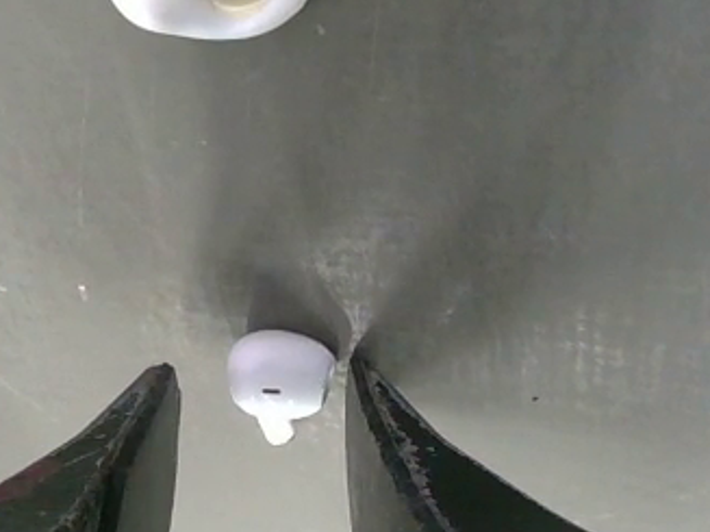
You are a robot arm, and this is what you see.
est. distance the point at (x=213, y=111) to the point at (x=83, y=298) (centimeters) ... 5.9
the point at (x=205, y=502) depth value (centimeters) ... 19.8
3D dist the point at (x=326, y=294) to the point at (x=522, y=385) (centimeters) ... 3.4
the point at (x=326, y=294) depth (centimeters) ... 13.8
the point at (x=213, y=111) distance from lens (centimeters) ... 12.0
